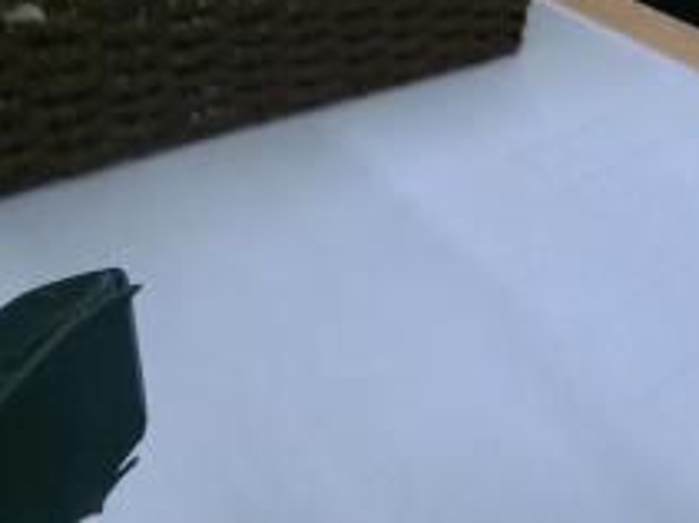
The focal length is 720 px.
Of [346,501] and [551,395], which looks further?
[551,395]

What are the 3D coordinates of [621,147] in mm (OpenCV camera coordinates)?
(127, -53, 324)

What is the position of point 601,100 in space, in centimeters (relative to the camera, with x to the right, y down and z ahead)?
(12.9, -8.2, 35.6)

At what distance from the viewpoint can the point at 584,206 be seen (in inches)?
11.37

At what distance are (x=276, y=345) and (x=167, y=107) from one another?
12.5 centimetres

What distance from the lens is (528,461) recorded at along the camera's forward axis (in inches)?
7.80

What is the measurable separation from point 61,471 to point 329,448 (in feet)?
0.44

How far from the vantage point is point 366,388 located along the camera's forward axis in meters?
0.22

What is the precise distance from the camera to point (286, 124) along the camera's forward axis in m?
0.33

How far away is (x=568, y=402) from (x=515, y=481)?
0.03 metres

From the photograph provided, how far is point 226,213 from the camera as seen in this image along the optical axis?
11.14 inches

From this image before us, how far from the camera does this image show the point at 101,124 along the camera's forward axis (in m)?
0.29

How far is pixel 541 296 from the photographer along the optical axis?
248 mm

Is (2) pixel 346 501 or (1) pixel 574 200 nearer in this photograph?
(2) pixel 346 501

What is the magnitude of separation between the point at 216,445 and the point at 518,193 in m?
0.16

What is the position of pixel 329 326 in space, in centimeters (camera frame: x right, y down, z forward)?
(-0.6, 2.1, 23.8)

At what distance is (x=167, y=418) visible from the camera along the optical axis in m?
0.21

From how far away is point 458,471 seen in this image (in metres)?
0.20

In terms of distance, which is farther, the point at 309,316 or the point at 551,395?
the point at 309,316

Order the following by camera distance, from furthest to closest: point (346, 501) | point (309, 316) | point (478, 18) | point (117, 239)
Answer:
point (478, 18) > point (117, 239) > point (309, 316) > point (346, 501)

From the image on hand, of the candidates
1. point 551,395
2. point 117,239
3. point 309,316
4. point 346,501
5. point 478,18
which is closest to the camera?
point 346,501

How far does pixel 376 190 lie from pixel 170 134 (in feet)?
0.29

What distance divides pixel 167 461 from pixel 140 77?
15.7 centimetres
